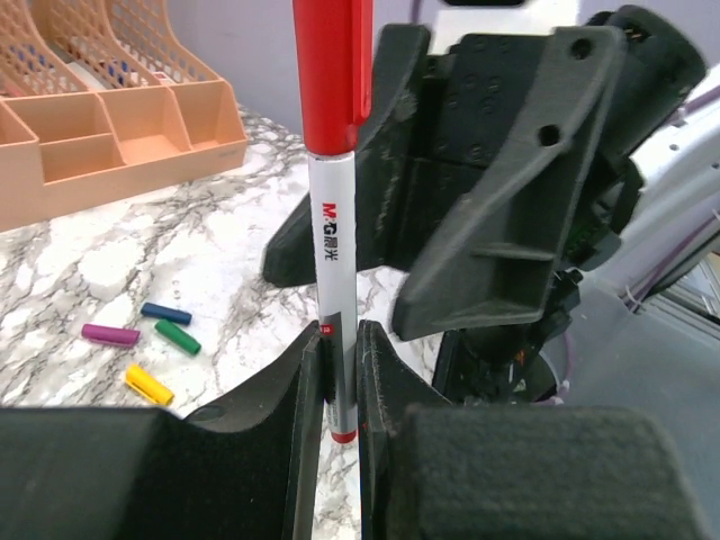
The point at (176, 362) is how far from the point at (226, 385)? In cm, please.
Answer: About 4.6 cm.
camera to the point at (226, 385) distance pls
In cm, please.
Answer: About 37.4 cm.
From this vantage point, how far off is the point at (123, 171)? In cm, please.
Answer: About 44.9 cm.
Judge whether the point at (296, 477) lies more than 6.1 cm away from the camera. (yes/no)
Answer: Yes.
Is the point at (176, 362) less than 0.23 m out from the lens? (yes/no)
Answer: No.
